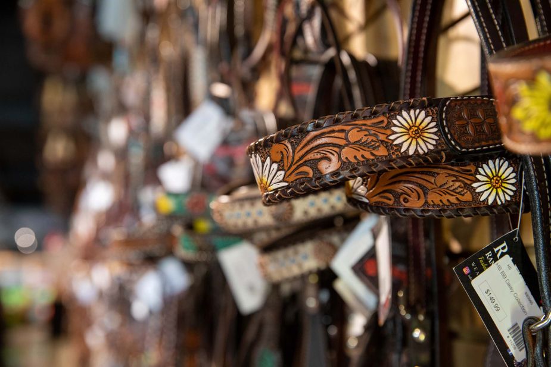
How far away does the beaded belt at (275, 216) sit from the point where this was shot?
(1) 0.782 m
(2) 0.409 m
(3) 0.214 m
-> 1
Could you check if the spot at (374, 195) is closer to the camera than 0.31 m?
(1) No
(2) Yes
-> 1
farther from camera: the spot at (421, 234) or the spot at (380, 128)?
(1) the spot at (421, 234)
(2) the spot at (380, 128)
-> 1
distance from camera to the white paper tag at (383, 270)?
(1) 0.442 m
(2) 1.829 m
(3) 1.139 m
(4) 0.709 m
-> 4
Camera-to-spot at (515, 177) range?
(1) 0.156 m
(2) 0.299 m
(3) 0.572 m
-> 3
